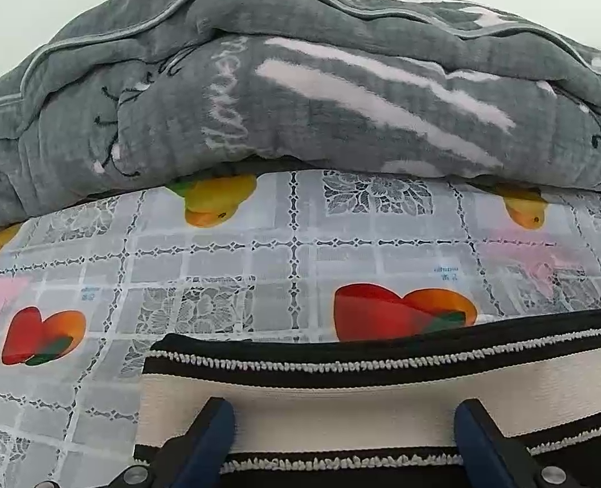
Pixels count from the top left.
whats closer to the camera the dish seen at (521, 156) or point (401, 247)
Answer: I can't see the dish here.
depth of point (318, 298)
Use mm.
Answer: about 190 mm
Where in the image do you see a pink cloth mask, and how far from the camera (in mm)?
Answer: I can't answer that: there isn't a pink cloth mask in the photo.
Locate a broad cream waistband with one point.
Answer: (378, 401)
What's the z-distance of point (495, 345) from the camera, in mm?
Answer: about 113 mm
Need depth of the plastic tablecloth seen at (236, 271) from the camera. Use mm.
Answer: about 209 mm
